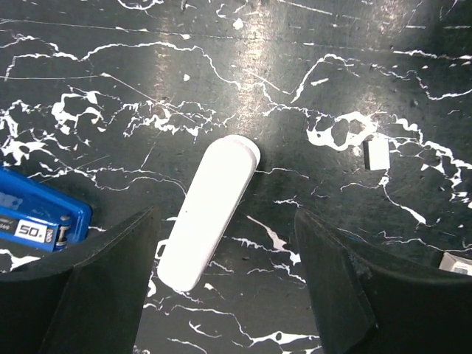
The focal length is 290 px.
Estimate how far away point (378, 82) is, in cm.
18.0
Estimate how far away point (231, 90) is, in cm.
19.6
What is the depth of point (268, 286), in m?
0.215
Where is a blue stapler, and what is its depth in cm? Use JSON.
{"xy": [40, 217], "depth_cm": 19.8}
